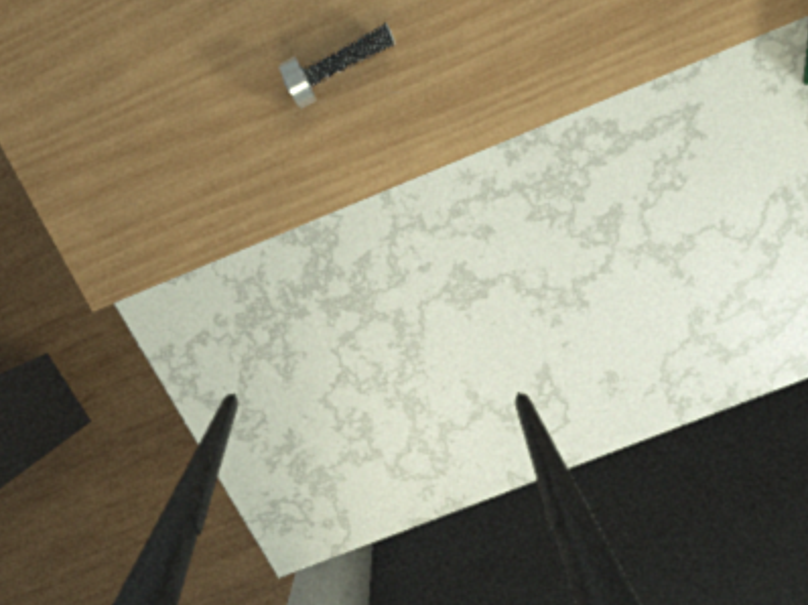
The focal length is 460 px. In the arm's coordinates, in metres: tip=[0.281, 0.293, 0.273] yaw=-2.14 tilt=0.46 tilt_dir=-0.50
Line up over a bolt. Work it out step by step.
Bolt: pixel (333, 63)
Where the gripper would land: (388, 267)
Error right in the picture ≈ -0.036 m
Error up in the picture ≈ 0.140 m
Picture right, in the arm's axes = (cos(yaw), sin(yaw)) = (cos(-2.14), sin(-2.14)) = (-0.539, -0.842)
Picture up, in the arm's axes = (-sin(yaw), cos(yaw)) = (0.842, -0.539)
Move = error right × picture right + error up × picture up = -0.036 × (-0.539, -0.842) + 0.140 × (0.842, -0.539) = (0.137, -0.045) m
Target = tip + move = (0.281, 0.293) + (0.137, -0.045) = (0.418, 0.248) m
Length of the move = √(0.137² + (-0.045)²) = 0.144 m
Already lined up (within 0.02 m)? 0.144 ≥ 0.02, so no
